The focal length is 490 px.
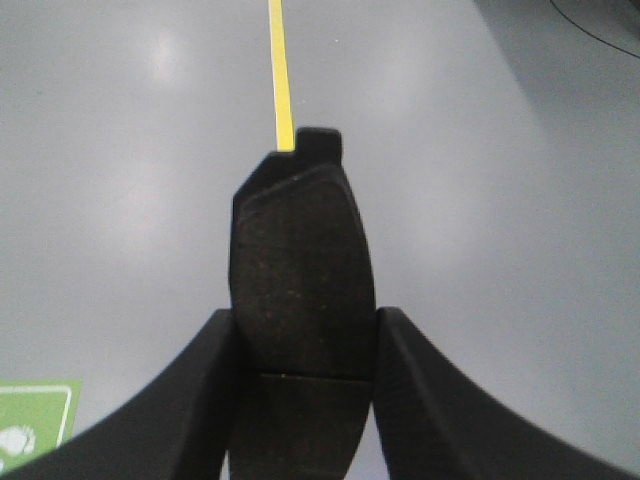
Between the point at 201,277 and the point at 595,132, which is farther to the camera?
the point at 595,132

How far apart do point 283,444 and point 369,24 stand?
2242mm

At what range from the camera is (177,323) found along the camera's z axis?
1.16 metres

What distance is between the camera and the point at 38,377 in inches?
41.07

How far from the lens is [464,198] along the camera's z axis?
155.5 centimetres

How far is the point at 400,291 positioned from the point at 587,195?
0.81 m

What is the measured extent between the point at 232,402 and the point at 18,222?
4.548 ft

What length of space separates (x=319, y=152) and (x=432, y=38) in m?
2.25

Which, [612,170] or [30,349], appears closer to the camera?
[30,349]

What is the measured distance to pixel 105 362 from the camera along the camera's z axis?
1.08m

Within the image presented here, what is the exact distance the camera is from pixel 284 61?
187.9cm

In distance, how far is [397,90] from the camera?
6.163 feet

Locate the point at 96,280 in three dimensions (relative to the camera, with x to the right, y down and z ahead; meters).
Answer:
(-0.510, 0.151, 1.202)

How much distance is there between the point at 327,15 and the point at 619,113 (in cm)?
126.2

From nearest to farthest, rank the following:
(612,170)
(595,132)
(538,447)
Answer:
(538,447) → (612,170) → (595,132)

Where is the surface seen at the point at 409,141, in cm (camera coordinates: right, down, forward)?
(35.3, -26.4, 169.6)

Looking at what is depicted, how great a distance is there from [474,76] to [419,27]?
380 mm

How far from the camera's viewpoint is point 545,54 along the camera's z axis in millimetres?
2200

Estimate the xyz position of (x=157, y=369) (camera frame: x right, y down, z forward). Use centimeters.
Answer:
(-32.4, 32.9, 107.6)

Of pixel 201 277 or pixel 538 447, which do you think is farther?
pixel 201 277

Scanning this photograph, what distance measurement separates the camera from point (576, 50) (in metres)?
2.26

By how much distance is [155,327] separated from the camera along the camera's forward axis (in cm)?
114.2

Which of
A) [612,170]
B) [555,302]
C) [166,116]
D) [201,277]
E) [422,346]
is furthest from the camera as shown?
[612,170]
